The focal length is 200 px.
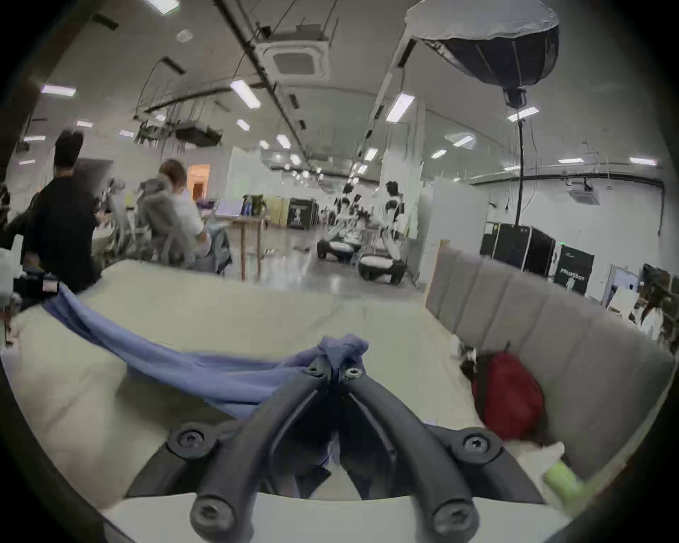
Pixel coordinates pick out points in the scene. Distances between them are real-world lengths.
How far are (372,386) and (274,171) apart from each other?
781.4 centimetres

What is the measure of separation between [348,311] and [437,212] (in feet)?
8.430

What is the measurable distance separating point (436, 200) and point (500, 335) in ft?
8.780

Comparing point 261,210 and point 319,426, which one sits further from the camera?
point 261,210

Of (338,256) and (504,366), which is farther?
(338,256)

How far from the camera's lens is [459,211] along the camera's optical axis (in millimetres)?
2640

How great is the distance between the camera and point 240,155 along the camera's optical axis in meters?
5.334

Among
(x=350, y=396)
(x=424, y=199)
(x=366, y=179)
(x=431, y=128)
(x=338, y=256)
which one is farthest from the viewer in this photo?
(x=366, y=179)

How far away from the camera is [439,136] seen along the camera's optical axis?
5.014 m

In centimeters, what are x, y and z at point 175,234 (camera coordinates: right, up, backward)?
(-100.9, 23.0, -95.9)

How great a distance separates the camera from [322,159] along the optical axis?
6.630 metres

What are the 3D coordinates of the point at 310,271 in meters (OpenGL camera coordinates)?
(-0.432, 0.009, -2.990)

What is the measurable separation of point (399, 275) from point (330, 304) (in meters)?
2.187

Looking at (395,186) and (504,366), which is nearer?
(504,366)

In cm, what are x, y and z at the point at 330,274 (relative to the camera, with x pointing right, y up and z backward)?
(-13.1, -3.4, -302.5)

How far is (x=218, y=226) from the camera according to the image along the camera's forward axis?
120.0 cm

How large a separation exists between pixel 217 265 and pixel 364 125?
6.605 metres

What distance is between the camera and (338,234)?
3916 millimetres

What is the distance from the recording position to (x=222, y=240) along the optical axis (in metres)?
1.336

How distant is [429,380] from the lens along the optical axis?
48.2 centimetres

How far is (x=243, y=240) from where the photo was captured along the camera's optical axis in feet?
5.977

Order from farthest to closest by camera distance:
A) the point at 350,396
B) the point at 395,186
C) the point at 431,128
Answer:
1. the point at 431,128
2. the point at 395,186
3. the point at 350,396

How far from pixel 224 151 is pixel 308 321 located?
6.835 metres
